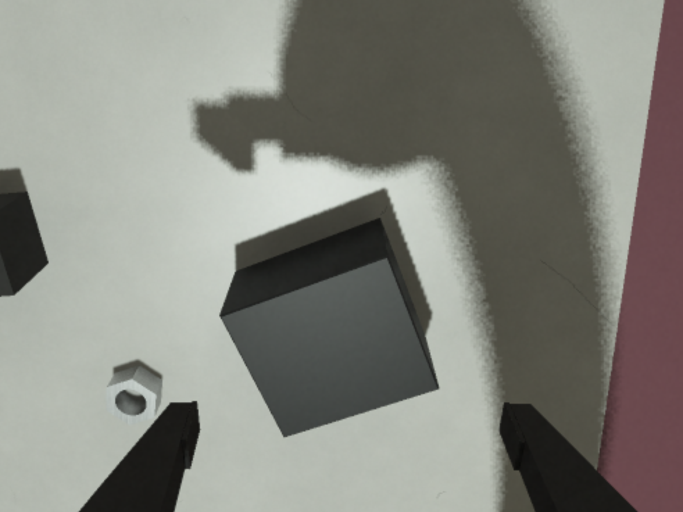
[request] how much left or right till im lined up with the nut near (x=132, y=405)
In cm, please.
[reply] 10.9 centimetres to the left
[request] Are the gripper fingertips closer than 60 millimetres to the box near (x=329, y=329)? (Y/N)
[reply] N
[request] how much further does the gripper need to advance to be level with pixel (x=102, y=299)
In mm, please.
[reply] roughly 134 millimetres
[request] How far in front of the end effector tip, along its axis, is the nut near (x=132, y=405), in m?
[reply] roughly 0.125 metres
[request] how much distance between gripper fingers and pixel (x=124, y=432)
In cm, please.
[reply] roughly 21.3 centimetres
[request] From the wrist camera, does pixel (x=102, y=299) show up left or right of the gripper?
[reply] left
